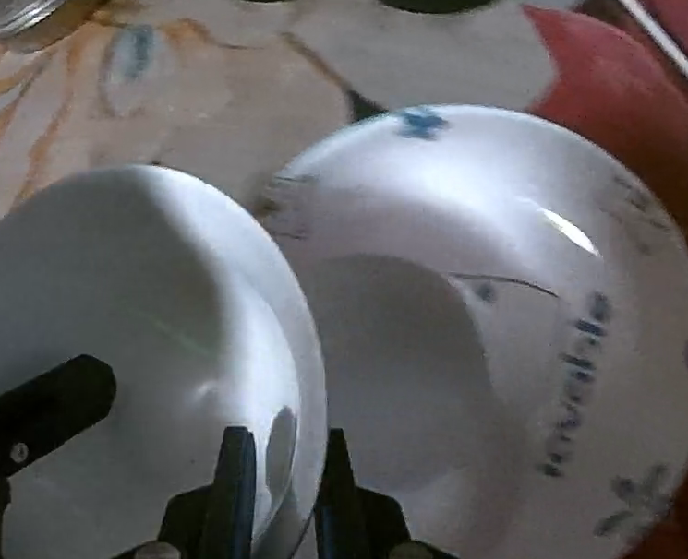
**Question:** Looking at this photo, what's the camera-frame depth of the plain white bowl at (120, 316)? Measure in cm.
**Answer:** Measured from the camera, the plain white bowl at (120, 316) is 14.6 centimeters away.

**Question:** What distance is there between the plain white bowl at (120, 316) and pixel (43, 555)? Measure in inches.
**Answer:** A straight line from the plain white bowl at (120, 316) to pixel (43, 555) would be 2.8 inches long.

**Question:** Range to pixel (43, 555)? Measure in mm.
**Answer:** The camera is separated from pixel (43, 555) by 126 millimeters.

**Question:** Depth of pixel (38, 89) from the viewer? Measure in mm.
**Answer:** In this image, the depth of pixel (38, 89) is roughly 343 millimeters.

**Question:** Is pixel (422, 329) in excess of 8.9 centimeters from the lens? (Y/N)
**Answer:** Y

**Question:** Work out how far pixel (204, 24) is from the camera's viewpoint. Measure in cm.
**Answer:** Measured from the camera, pixel (204, 24) is 32.0 centimeters away.

